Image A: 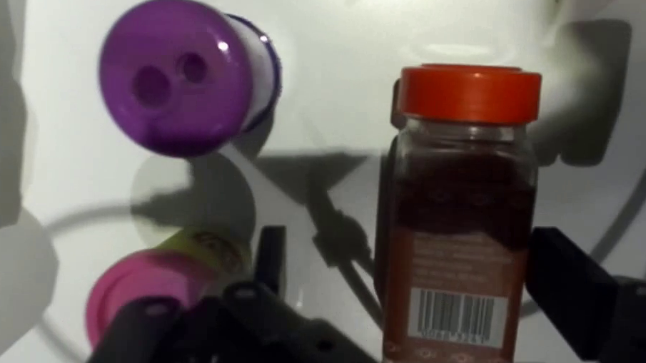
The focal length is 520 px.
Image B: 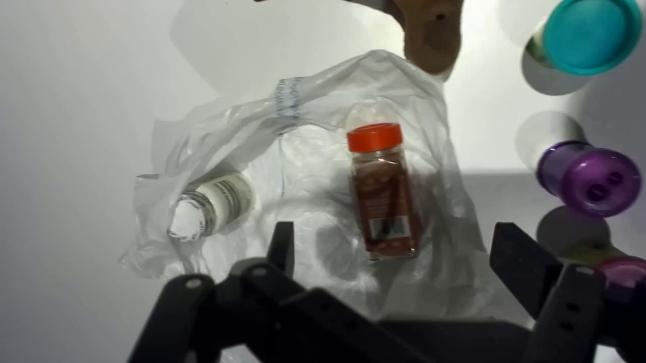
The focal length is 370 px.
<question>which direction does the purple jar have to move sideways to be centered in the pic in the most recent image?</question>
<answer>left</answer>
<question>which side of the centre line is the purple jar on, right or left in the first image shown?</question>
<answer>left</answer>
